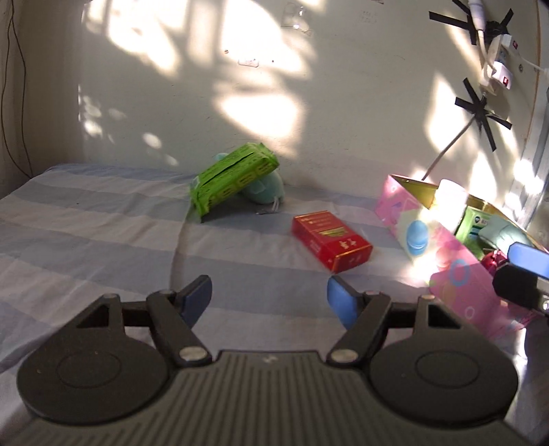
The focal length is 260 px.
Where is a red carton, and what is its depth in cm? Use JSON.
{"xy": [336, 245], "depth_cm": 26.2}
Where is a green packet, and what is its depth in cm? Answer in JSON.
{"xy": [252, 161], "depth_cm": 30.4}
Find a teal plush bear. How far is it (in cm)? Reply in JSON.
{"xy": [267, 189], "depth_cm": 34.3}
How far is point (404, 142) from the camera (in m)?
0.43
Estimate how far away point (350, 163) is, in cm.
45.1
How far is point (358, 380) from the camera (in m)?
0.05
